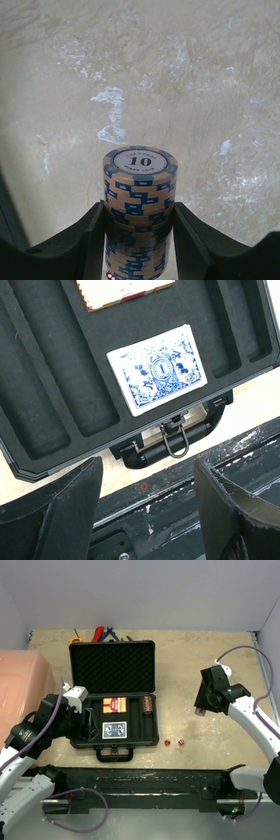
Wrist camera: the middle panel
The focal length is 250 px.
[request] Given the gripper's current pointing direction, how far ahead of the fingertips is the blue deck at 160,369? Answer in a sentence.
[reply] To be level with the blue deck at 160,369, the gripper must still advance 5.1 inches.
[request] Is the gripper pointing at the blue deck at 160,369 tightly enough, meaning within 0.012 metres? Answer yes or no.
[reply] no
